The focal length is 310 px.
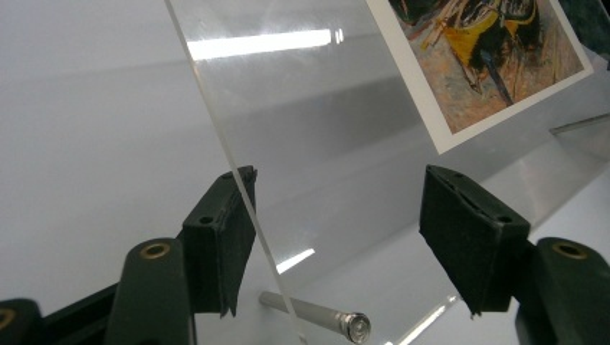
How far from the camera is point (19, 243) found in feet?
0.428

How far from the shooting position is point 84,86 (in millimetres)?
186

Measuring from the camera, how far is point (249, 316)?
0.137m

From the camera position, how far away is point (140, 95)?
193 millimetres

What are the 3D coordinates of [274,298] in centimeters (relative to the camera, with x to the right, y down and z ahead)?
(-1.4, 5.7, 14.1)

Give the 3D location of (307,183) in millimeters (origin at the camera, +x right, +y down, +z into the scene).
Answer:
(1, 6, 185)

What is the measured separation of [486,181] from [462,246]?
176 millimetres

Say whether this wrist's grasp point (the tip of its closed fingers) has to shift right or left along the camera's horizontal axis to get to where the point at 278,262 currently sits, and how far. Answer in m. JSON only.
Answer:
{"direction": "left", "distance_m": 0.023}

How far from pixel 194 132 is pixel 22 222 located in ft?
0.294

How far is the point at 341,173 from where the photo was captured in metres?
0.196

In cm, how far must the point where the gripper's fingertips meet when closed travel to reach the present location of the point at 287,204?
6.4

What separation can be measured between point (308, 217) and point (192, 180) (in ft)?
0.218

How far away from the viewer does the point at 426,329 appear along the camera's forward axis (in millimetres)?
152

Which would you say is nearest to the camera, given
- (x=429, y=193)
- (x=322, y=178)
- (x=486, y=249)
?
(x=486, y=249)

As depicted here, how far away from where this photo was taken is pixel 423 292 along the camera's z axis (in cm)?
16.4

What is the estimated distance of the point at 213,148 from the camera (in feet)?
0.601

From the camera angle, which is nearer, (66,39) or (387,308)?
(387,308)

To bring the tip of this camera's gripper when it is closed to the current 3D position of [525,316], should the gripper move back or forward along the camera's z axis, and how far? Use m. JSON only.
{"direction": "back", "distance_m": 0.048}

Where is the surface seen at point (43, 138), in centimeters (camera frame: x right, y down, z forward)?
(-13.5, -1.8, 16.0)

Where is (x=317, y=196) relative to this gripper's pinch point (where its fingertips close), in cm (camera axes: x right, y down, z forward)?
(-0.3, 0.6, 6.9)

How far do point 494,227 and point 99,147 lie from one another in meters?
0.181

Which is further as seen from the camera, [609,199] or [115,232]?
[609,199]

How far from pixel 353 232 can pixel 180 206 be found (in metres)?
0.093

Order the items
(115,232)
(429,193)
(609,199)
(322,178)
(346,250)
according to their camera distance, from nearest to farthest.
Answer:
1. (429,193)
2. (115,232)
3. (346,250)
4. (322,178)
5. (609,199)

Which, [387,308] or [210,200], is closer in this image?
[210,200]

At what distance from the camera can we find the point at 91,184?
0.153 metres

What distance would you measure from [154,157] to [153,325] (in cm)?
13.9
